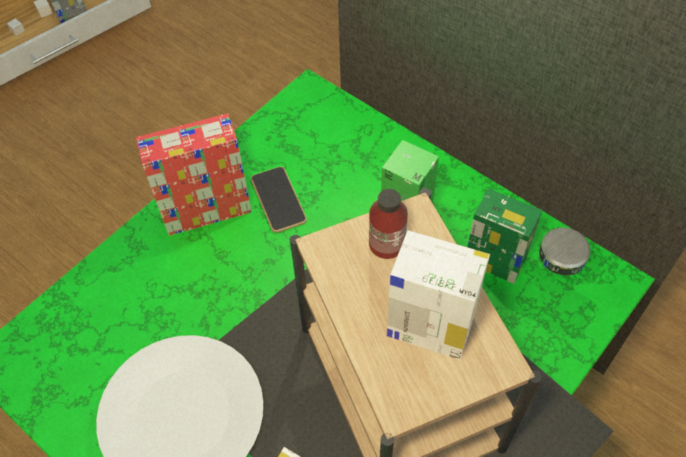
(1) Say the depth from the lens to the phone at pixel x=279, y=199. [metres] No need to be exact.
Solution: 1.5 meters
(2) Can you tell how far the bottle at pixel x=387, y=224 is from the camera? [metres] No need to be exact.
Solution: 1.0 meters
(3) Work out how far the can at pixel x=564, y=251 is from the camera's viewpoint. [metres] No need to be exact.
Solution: 1.4 meters
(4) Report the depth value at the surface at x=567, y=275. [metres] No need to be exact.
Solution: 1.4 meters
